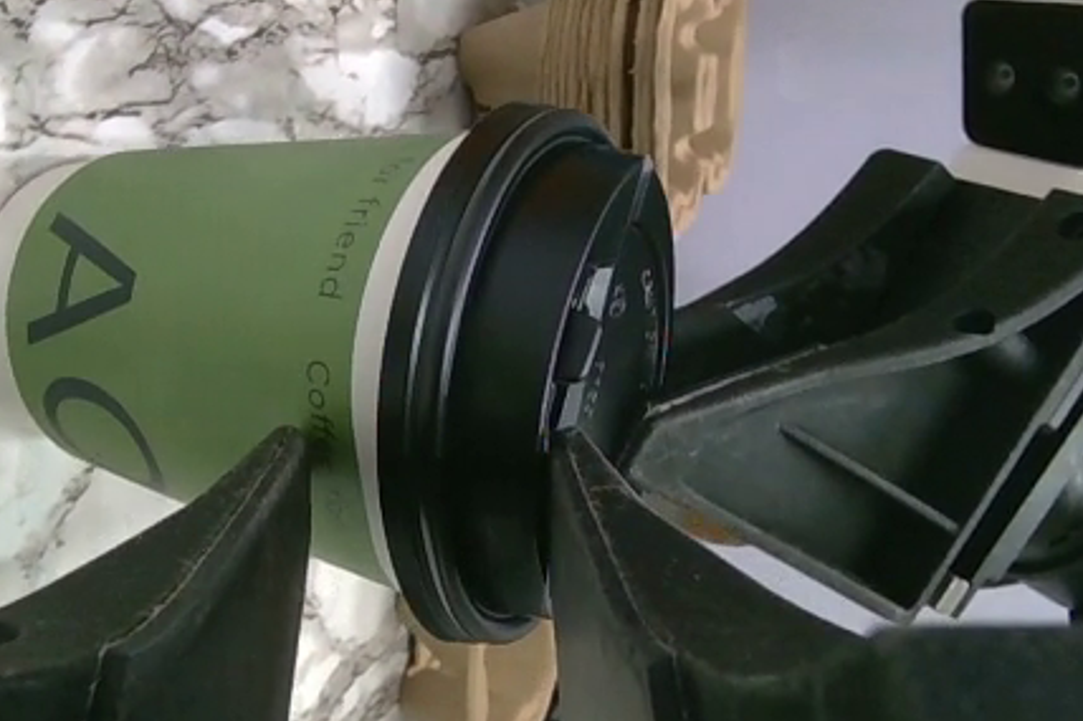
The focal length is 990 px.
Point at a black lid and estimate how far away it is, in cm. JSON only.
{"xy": [537, 284], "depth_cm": 13.7}
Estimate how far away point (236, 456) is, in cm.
15.6
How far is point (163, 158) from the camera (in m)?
0.19
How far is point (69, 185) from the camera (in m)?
0.19
